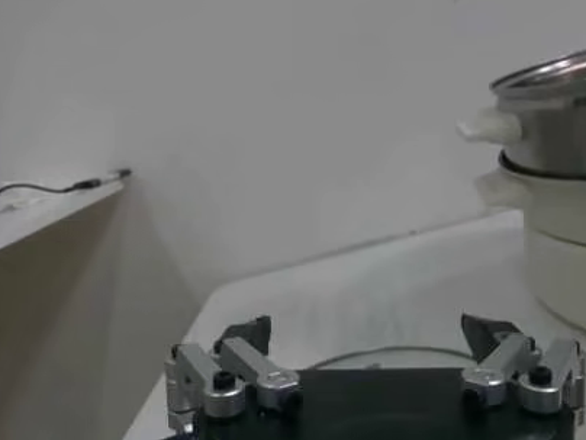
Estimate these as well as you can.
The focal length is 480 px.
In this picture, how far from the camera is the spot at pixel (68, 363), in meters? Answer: It's 0.898 meters away.
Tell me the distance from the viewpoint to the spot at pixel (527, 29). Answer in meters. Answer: Roughly 0.640 meters.
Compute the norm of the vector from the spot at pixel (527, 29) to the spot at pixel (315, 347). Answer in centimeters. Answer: Approximately 52.6 centimeters.
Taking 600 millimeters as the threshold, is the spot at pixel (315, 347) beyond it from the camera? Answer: no
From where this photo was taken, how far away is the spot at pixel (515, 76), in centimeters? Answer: It's 46.9 centimeters away.
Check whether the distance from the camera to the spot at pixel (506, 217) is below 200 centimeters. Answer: yes
